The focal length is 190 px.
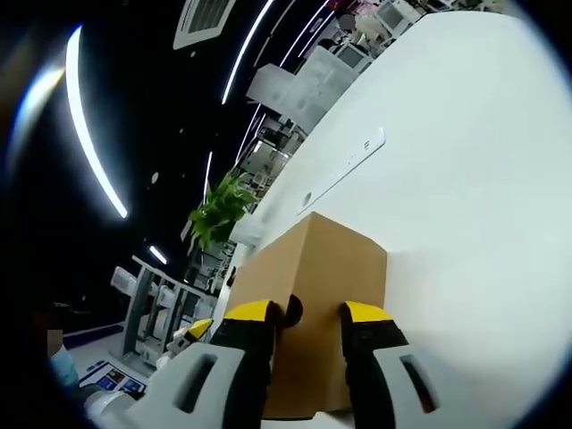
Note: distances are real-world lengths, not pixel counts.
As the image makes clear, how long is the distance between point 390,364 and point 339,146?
18.18 inches

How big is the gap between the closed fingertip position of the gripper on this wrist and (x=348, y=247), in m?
0.044

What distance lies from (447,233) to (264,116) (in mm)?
5900

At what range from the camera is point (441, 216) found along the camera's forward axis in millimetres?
131

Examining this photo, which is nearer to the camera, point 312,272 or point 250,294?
point 312,272

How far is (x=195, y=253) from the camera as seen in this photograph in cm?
498.0

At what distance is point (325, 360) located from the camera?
0.094 m

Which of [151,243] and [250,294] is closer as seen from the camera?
[250,294]

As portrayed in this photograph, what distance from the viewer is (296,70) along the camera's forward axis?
444.6cm

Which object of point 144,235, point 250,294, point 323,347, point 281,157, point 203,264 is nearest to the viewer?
point 323,347

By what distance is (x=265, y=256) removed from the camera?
200 mm

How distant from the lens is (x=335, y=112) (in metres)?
0.645

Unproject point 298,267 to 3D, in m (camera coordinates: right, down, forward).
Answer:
(0.000, 0.031, 0.117)

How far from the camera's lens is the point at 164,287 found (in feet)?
6.543

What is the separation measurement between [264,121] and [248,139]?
2.529 feet

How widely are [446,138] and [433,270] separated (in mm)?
145

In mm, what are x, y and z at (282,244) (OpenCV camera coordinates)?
(-14, 23, 162)

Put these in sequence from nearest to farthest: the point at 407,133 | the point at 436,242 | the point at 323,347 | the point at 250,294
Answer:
the point at 323,347, the point at 436,242, the point at 250,294, the point at 407,133

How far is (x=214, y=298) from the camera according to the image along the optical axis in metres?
1.969

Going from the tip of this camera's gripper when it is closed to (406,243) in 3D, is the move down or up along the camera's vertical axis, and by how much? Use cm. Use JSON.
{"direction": "up", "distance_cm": 3.1}

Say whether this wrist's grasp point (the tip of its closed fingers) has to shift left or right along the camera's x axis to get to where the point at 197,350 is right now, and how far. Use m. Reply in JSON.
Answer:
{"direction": "left", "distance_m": 0.052}

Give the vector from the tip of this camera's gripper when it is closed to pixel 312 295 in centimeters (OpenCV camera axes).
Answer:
(-0.3, -0.7, -1.7)

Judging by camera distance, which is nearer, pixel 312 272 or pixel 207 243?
pixel 312 272

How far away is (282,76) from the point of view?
4159 mm

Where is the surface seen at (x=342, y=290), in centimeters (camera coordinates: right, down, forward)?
(3.0, 5.0, 12.2)

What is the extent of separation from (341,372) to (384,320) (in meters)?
0.059

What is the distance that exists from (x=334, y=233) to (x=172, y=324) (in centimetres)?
308.6
